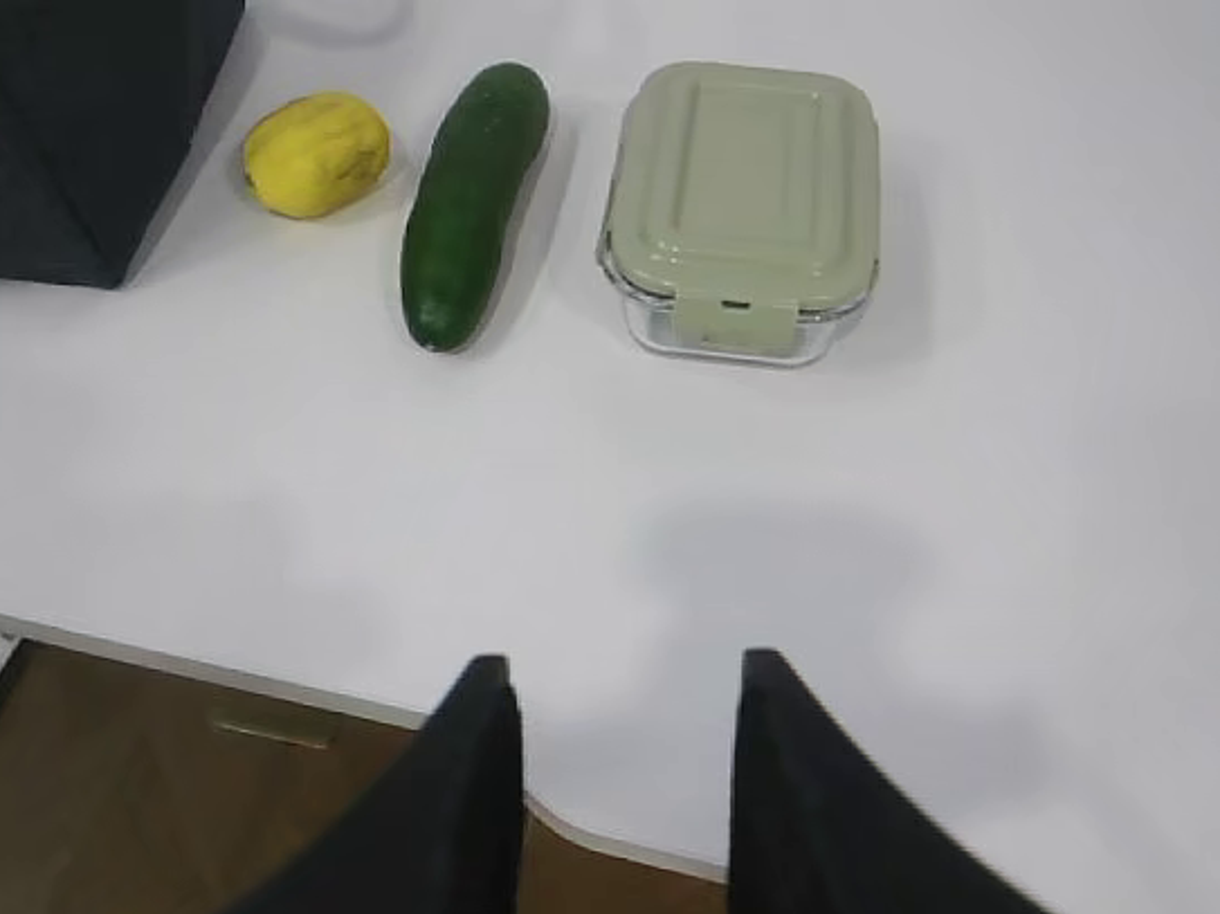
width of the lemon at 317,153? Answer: 0.065 meters.
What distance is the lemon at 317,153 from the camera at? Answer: 0.463 meters.
